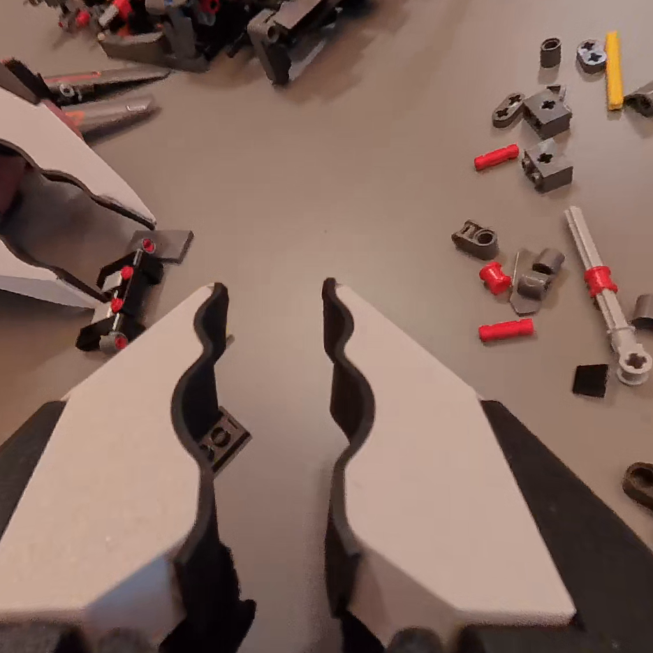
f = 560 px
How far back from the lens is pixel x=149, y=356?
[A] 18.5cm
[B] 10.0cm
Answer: B
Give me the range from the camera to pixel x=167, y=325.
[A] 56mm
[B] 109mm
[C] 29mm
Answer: B
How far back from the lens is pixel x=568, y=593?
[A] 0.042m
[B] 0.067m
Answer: B
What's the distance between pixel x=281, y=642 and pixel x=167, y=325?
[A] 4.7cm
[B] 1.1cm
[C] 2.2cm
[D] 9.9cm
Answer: D
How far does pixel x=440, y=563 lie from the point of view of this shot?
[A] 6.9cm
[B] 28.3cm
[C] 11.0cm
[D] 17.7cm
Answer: A
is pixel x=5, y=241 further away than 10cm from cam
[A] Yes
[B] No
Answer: A
